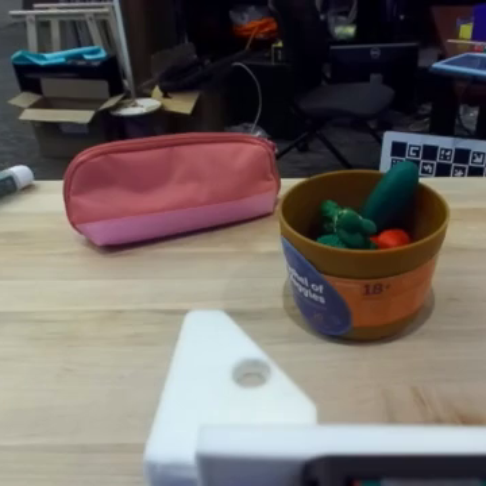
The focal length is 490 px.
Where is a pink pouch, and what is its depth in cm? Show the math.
Pixel: (172, 182)
Endpoints: (65, 202), (276, 167)
Size in pixels = √((276 − 65)² + (202 − 167)²) = 214 px
True size ≈ 23.3 cm
Distance = focal length × true size ÷ size in pixels = 490 × 23.3 ÷ 214 = 53.4 cm
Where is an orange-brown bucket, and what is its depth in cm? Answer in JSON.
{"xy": [359, 257], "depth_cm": 35.5}
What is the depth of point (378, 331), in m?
0.40
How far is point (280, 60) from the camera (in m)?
3.24
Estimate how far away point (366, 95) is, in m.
2.59
